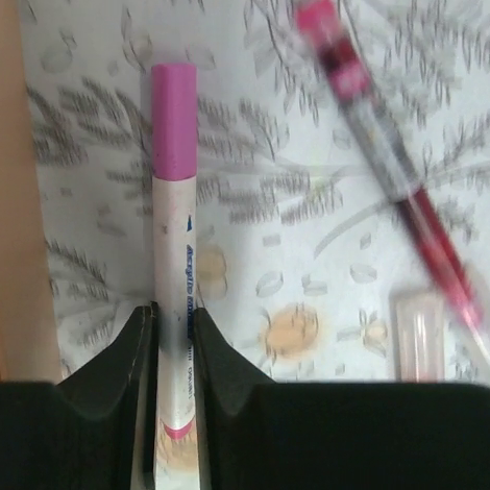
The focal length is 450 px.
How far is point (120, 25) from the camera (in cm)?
11.9
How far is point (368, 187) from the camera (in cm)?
13.6
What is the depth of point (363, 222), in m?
0.140
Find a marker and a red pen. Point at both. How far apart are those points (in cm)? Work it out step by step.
Marker: pixel (174, 77), depth ≈ 11.5 cm
Red pen: pixel (371, 124), depth ≈ 12.3 cm
Difference in the image plane ≈ 5.5 cm
Depth difference = 12.3 - 11.5 = 0.8 cm
Total distance = √(difference in the image plane² + depth difference²) = √(5.5² + 0.8²) = 5.6 cm
